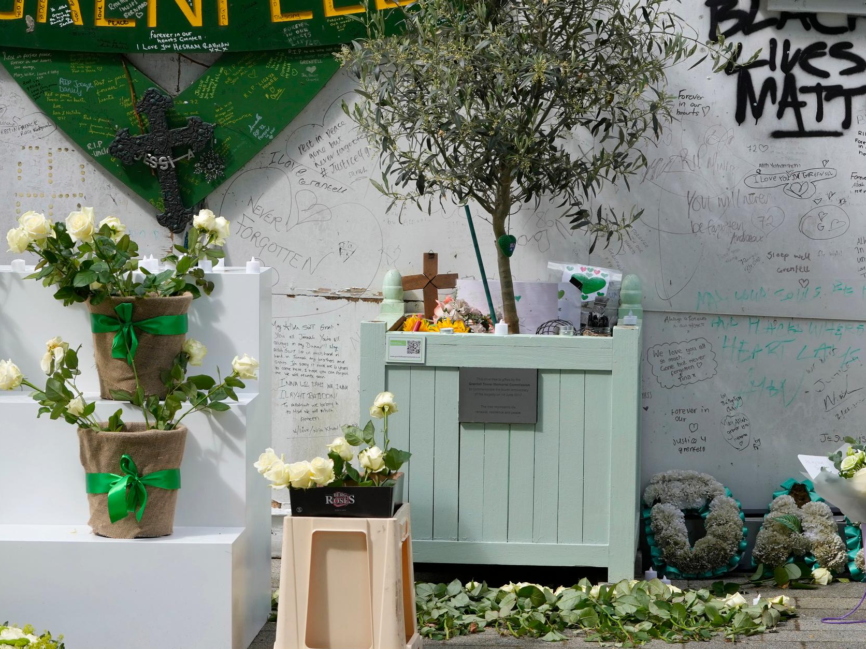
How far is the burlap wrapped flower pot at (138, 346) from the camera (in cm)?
518.4
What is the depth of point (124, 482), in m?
5.051
